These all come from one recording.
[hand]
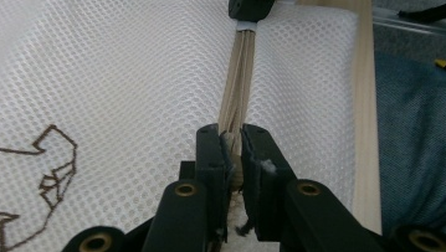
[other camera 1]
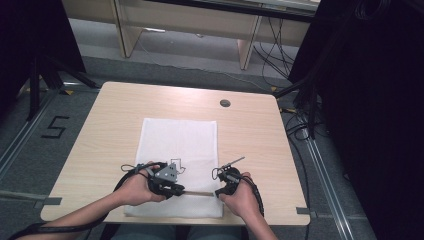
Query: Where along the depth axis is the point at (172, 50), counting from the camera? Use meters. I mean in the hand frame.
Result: around 0.173 meters
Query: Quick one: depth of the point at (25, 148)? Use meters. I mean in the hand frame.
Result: around 0.138 meters
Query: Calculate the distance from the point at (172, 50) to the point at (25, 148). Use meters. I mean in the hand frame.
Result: around 0.101 meters
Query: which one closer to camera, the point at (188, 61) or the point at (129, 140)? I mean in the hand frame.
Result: the point at (129, 140)
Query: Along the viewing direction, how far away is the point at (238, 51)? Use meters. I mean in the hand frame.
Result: around 0.173 meters
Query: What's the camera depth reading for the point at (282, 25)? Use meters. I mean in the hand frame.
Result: around 0.180 meters
